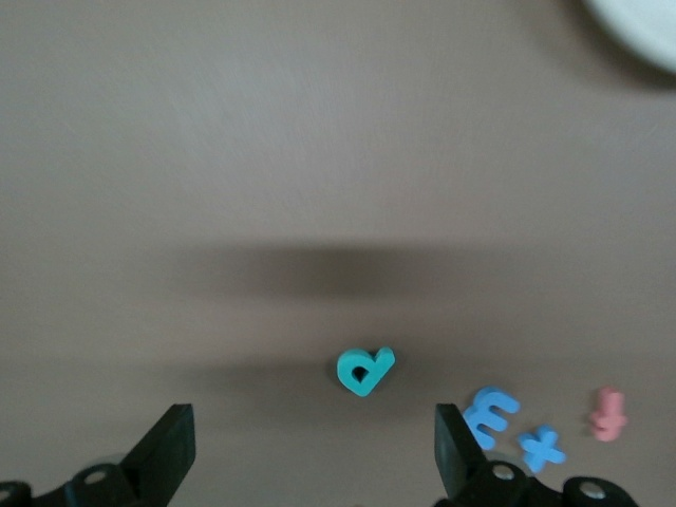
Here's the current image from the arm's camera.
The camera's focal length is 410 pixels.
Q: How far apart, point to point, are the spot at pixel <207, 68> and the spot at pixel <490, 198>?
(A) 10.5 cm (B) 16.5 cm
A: (B)
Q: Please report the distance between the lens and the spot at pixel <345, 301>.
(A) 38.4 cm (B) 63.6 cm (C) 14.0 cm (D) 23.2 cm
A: (D)
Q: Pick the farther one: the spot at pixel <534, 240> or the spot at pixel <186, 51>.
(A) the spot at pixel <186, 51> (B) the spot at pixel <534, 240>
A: (B)
